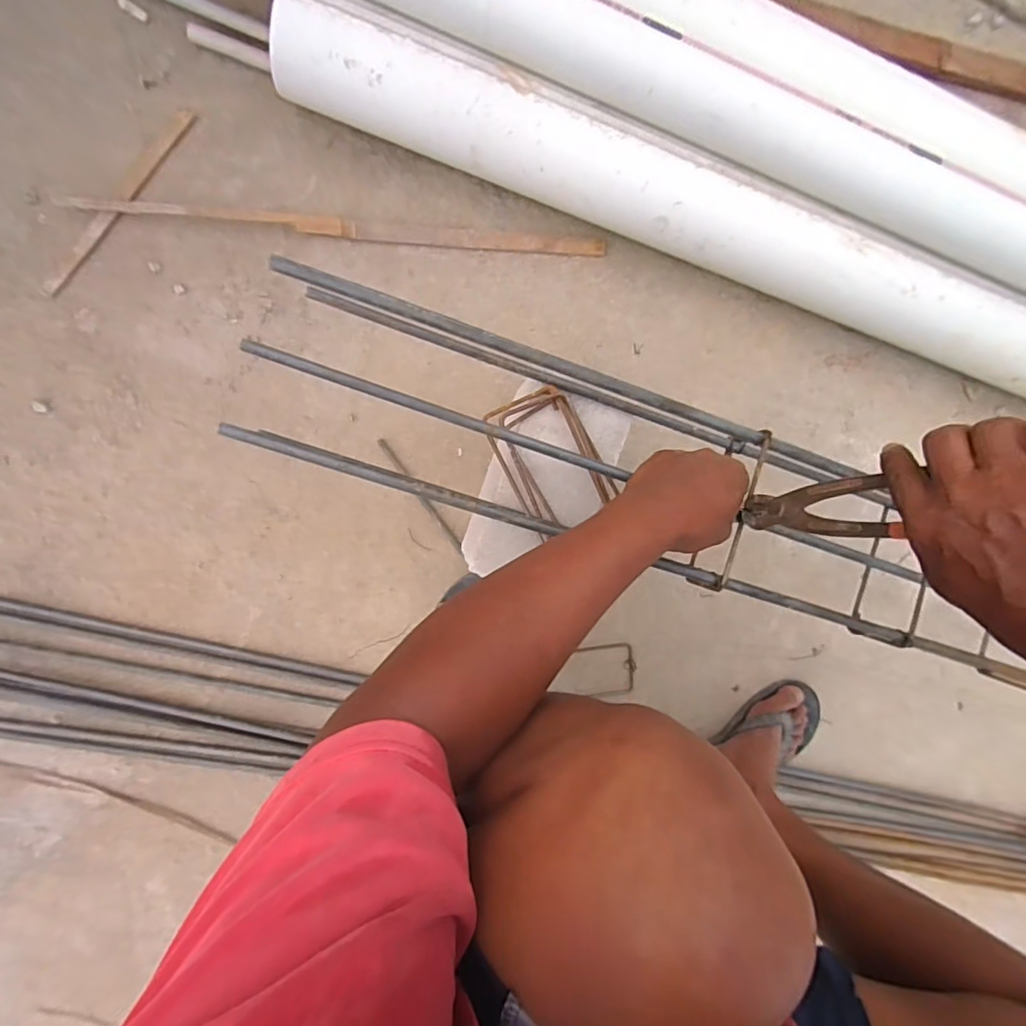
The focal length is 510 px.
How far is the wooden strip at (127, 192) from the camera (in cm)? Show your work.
Endpoints: (190, 110), (44, 292)
Actual size ≈ 27.2 cm
Apparent size = sqrt((190 - 44)^2 + (292 - 110)^2) = 233 px
Distance = focal length * actual size / apparent size = 510 * 27.2 / 233 = 59.5 cm
